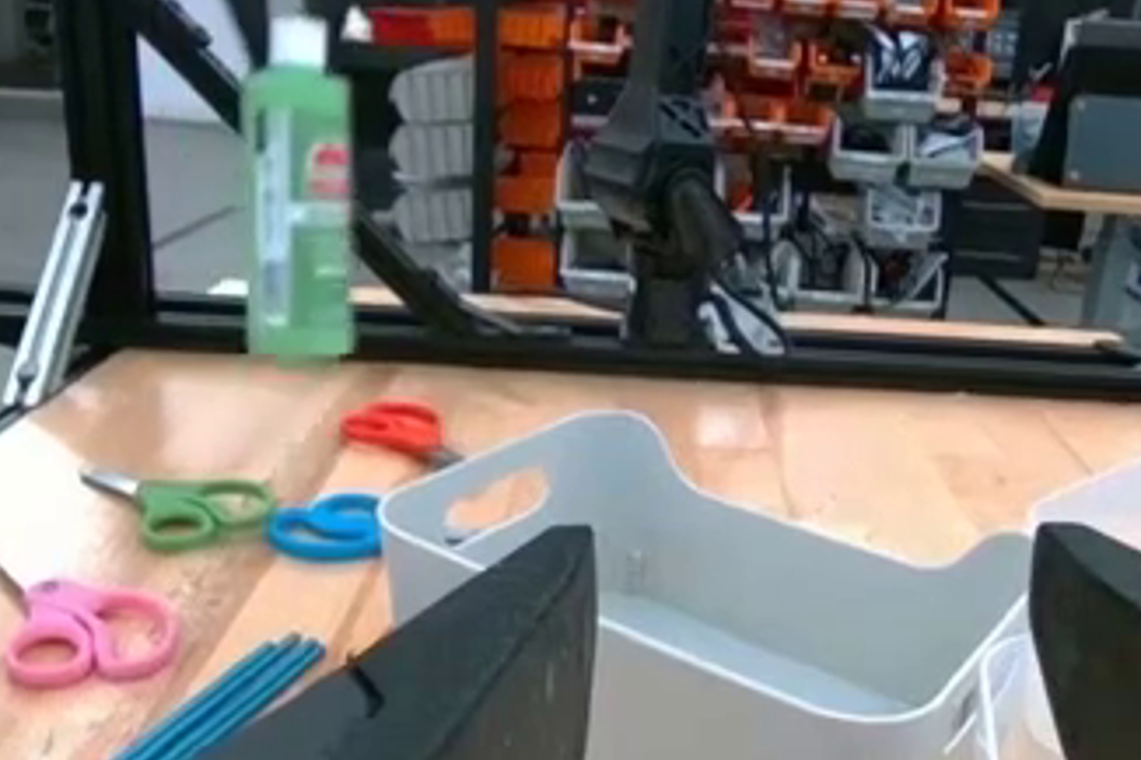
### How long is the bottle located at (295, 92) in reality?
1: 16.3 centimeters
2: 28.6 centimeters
1: 16.3 centimeters

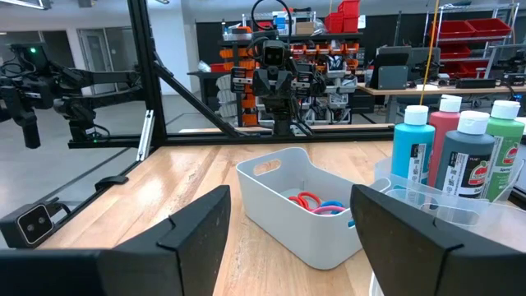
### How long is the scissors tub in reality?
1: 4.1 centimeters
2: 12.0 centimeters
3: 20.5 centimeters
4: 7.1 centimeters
3: 20.5 centimeters

